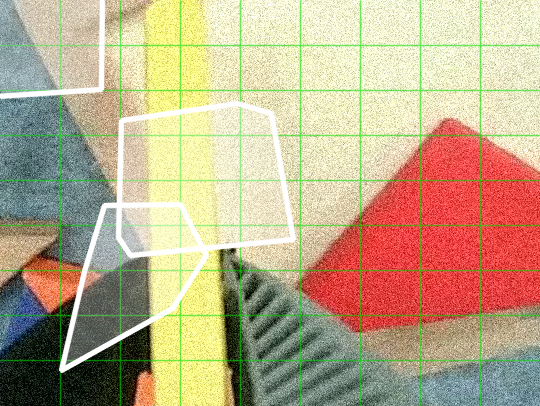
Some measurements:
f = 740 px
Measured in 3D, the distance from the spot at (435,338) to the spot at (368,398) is 0.10 m.
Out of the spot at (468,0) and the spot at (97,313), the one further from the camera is the spot at (468,0).
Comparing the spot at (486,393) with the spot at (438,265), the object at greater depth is the spot at (486,393).
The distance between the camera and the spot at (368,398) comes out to 0.09 m.
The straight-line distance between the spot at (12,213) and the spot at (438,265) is 0.10 m.
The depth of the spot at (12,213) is 0.16 m.
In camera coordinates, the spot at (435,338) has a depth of 0.19 m.
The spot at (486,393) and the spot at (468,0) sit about 0.11 m from each other.
